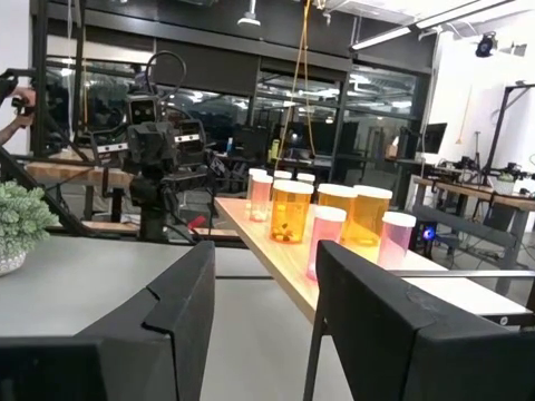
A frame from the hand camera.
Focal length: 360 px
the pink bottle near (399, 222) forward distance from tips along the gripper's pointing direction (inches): 7.5
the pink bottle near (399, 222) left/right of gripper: right
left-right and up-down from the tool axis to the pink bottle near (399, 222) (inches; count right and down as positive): 5.0, 2.9
